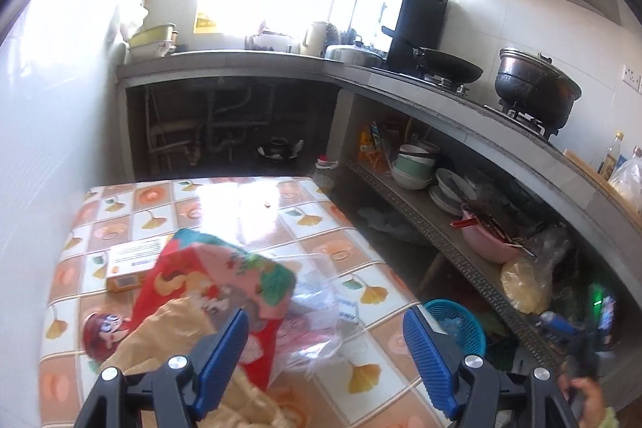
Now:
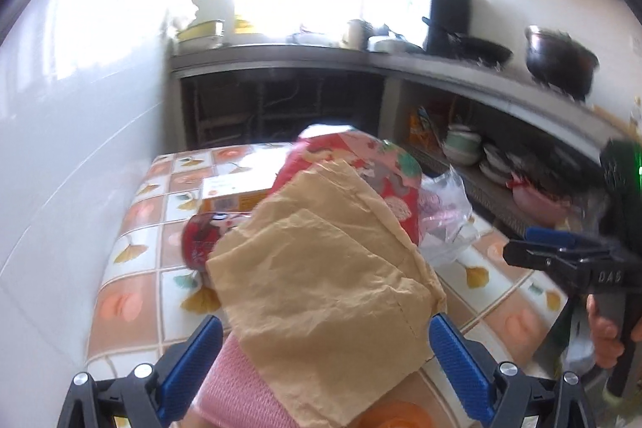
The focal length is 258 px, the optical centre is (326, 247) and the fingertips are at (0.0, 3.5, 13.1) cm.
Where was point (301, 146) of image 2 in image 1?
[159, 265]
